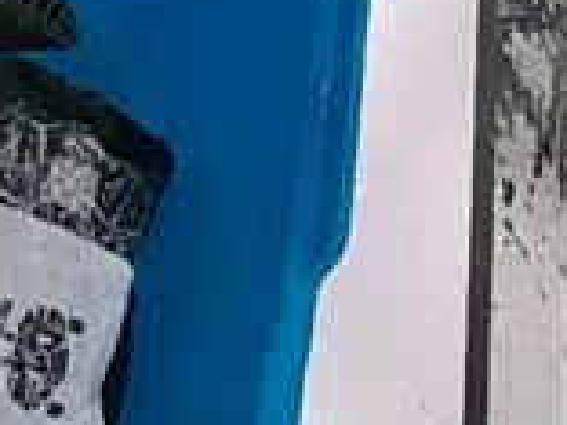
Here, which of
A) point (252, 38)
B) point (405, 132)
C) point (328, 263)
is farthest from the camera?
point (405, 132)

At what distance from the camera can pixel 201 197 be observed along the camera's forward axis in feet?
0.817

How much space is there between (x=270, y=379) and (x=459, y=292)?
21.2 centimetres

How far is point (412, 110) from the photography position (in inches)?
15.65

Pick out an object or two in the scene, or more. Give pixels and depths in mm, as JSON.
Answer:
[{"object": "labelled packet", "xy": [19, 336], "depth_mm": 192}]

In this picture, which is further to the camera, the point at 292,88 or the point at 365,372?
the point at 365,372

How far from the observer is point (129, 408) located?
23.0 centimetres

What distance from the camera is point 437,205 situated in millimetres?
401

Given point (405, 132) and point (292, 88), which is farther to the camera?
point (405, 132)

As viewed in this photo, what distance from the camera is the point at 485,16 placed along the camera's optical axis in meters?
2.061

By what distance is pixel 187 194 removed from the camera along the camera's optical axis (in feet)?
0.830

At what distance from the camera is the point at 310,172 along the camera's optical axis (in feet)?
0.769

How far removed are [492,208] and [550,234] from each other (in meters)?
0.301

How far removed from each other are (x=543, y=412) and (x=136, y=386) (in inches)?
73.02

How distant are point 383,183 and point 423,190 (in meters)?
0.033

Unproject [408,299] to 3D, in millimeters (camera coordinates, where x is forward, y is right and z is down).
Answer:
(369, 60, 41)

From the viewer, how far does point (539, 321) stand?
6.447 feet

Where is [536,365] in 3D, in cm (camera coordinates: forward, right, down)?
(190.6, 63.4, 38.2)
